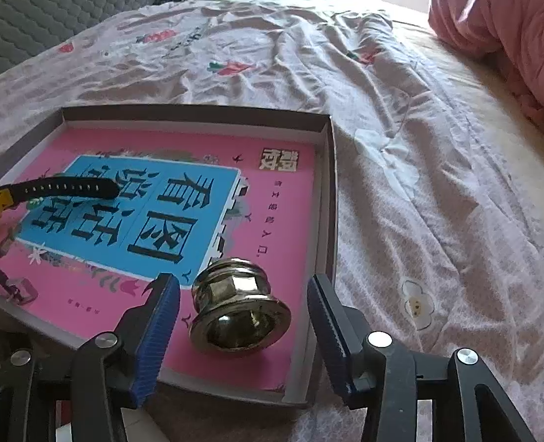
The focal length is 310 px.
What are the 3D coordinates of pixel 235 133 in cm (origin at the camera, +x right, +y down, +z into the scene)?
(-3.3, -8.0, 27.2)

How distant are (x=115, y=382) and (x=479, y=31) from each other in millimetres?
838

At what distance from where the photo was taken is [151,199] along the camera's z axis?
0.695 ft

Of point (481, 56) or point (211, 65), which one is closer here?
point (211, 65)

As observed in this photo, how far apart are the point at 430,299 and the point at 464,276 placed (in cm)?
3.6

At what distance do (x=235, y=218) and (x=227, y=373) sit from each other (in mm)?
104

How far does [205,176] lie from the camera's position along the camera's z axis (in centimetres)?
23.3

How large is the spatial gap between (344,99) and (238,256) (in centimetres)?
24.9

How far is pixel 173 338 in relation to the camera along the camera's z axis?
14.2 cm

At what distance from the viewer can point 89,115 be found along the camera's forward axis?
28.0 centimetres

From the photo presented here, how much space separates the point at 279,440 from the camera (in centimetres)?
11.4

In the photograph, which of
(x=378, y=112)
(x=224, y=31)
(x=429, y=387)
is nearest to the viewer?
(x=429, y=387)

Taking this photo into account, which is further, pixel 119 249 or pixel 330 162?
pixel 330 162

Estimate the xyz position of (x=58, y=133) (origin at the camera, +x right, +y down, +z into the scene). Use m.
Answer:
(-0.244, -0.098, 0.278)

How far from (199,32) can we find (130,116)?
1.216ft

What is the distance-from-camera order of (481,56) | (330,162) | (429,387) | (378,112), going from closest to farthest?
(429,387) < (330,162) < (378,112) < (481,56)

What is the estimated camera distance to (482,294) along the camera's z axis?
0.520 ft

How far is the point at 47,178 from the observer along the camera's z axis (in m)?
0.195

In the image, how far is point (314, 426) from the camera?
11.6cm

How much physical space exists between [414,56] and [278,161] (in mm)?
492

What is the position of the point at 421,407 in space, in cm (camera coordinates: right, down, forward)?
(7.9, 9.6, 12.3)

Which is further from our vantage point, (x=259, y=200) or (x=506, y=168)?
(x=506, y=168)

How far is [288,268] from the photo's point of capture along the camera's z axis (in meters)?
0.175
